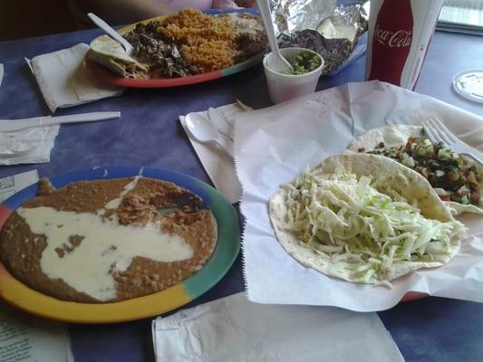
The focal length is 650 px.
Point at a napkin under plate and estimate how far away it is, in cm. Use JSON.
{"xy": [68, 79], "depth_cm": 84.1}
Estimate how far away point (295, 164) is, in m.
0.70
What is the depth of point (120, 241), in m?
0.61
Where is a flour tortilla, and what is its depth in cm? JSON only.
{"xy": [392, 182], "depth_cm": 66.4}
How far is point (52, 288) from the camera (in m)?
0.57
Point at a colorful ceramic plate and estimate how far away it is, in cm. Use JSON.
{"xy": [169, 81], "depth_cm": 81.2}
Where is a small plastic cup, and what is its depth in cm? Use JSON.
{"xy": [290, 80], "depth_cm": 75.0}
